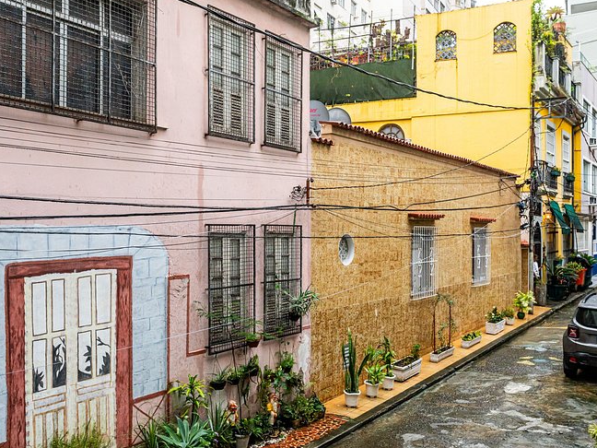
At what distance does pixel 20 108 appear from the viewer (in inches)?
239

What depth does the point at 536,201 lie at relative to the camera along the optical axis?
70.6 ft

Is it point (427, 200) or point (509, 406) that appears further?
point (427, 200)

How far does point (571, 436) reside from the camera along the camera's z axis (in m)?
9.24

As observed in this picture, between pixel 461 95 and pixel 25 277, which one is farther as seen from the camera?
pixel 461 95

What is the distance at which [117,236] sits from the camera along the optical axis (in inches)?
282

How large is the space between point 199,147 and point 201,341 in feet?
8.91

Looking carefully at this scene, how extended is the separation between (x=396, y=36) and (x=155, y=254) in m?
19.4

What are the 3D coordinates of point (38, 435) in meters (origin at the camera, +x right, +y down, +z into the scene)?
(-2.80, 2.27, 6.32)

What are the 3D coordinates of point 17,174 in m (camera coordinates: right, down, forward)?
(-2.91, -0.51, 6.08)

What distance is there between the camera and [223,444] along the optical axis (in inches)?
313

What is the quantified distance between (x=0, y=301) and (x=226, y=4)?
17.1 feet

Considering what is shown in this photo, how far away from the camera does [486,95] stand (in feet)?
74.2

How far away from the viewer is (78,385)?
6.75 m

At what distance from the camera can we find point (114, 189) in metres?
7.07

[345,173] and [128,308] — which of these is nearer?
[128,308]

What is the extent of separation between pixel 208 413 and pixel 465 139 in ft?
56.7

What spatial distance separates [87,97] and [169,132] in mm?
1192

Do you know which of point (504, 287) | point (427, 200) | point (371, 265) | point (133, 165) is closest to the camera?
point (133, 165)

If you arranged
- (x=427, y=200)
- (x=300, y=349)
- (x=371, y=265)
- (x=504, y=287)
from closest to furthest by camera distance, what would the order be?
(x=300, y=349) < (x=371, y=265) < (x=427, y=200) < (x=504, y=287)

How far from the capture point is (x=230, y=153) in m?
8.80

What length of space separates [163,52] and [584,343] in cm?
985

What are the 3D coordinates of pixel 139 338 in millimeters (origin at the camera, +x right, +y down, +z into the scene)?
(-2008, 1449, 7446)
